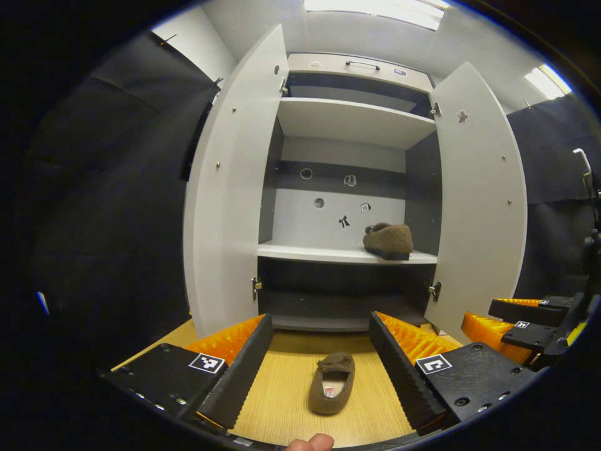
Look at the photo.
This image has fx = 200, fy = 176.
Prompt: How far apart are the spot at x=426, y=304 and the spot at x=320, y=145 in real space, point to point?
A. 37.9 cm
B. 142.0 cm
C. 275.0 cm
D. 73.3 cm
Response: D. 73.3 cm

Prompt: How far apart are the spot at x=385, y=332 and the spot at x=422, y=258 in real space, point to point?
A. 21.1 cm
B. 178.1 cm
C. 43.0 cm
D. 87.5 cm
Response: C. 43.0 cm

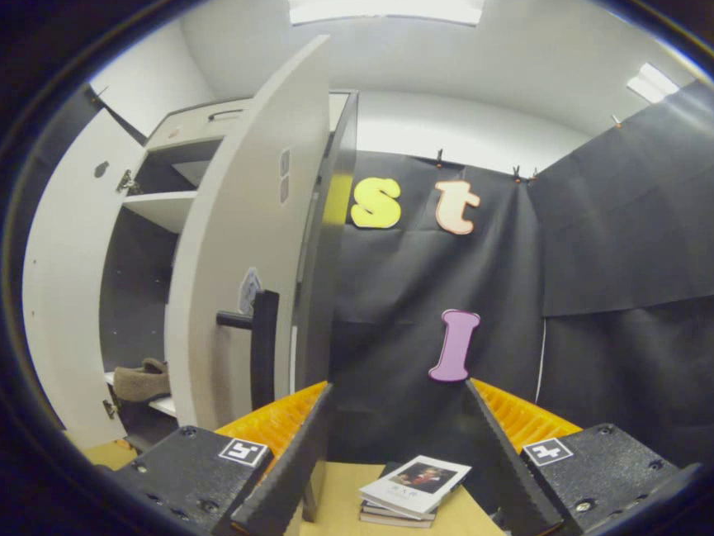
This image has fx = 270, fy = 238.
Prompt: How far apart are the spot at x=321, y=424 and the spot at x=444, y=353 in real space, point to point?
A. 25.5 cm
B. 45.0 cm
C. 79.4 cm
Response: C. 79.4 cm

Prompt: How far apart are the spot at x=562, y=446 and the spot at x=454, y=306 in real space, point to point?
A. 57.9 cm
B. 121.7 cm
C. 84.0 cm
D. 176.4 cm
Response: C. 84.0 cm

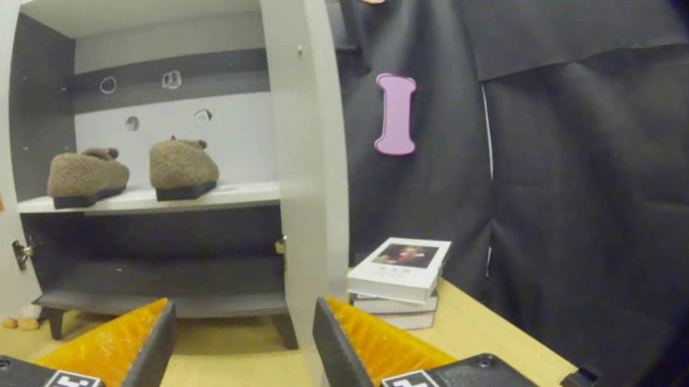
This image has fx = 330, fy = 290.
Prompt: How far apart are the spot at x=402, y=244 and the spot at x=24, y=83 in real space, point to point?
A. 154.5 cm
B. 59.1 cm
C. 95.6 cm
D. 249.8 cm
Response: C. 95.6 cm

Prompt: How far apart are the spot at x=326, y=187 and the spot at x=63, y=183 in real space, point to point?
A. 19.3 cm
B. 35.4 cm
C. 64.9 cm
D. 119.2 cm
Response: B. 35.4 cm

